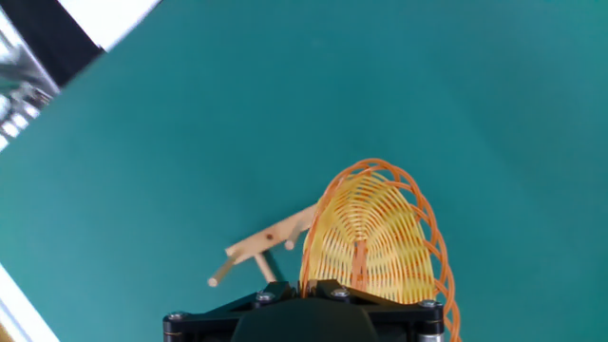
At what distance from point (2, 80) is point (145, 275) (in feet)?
0.927

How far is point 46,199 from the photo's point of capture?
0.564m

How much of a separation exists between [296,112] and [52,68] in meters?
0.317

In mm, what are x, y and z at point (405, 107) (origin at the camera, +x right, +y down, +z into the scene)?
(111, -79, 487)

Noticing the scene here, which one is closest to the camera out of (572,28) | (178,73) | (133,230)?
(572,28)

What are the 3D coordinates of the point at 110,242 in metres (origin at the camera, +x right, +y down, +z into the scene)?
(-0.256, 0.085, 0.559)

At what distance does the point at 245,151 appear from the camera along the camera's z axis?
520mm

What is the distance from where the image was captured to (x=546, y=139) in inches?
18.53

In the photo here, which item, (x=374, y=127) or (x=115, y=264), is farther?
(x=115, y=264)

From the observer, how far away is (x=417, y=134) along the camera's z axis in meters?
0.490

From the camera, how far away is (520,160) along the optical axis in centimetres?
47.8

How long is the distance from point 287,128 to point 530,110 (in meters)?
0.270

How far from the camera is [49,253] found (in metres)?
0.572

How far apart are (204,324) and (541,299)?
47.9 cm

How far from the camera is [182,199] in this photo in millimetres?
539

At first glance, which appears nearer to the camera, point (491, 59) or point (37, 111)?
point (491, 59)

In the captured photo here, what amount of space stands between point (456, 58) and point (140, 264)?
18.09 inches

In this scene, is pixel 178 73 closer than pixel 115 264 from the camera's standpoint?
Yes

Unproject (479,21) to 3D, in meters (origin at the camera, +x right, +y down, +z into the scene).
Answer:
(0.184, -0.167, 0.463)

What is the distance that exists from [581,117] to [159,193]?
496 millimetres

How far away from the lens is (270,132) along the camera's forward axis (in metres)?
0.513

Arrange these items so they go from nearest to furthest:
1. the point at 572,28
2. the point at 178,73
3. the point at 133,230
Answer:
the point at 572,28 < the point at 178,73 < the point at 133,230

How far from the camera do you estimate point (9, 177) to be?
567mm
